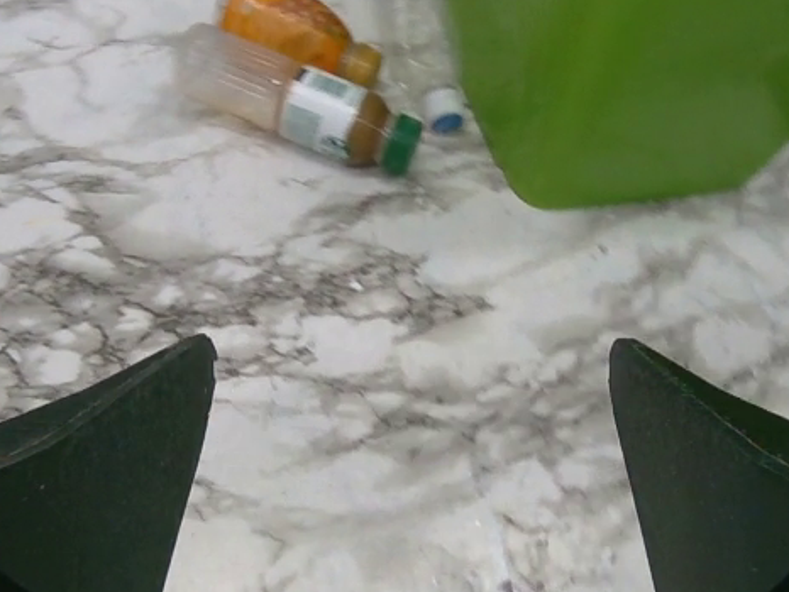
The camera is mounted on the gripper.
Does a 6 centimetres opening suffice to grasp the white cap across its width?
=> Yes
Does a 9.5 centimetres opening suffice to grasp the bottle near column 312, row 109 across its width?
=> Yes
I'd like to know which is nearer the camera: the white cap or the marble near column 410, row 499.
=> marble
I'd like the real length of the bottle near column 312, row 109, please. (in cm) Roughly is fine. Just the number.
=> 17
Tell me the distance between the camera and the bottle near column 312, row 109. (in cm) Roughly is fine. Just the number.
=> 44
